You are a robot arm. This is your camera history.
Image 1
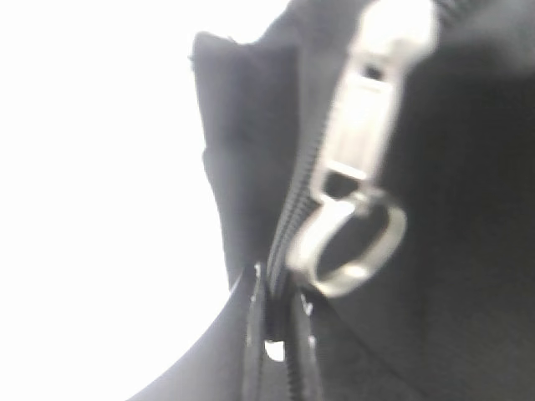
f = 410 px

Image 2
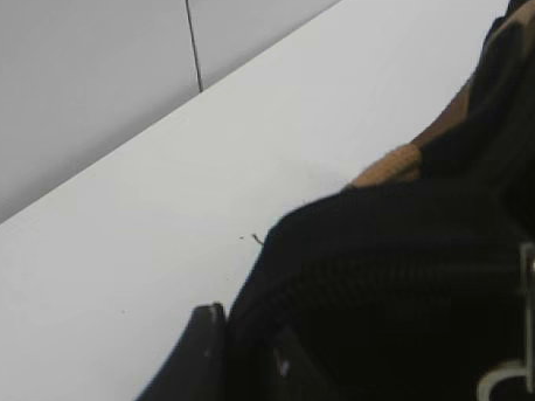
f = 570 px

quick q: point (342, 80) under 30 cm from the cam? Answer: no
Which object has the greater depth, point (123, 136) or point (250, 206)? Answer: point (123, 136)
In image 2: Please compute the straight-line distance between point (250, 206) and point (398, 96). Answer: 20.9 cm
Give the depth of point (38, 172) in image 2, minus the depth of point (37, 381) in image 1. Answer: 24.4 cm
